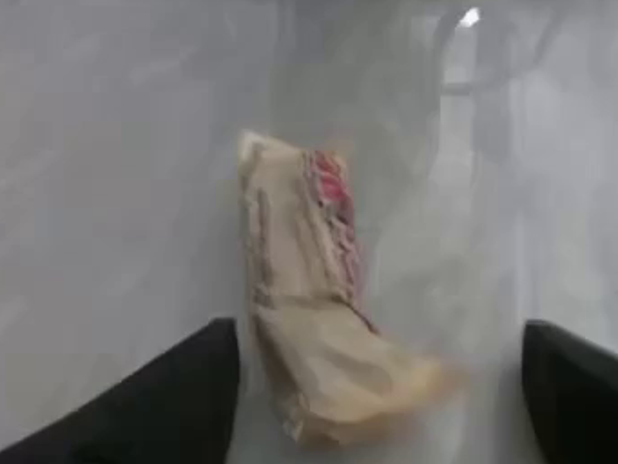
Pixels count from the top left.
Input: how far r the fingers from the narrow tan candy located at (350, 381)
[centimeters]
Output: roughly 1.5 cm
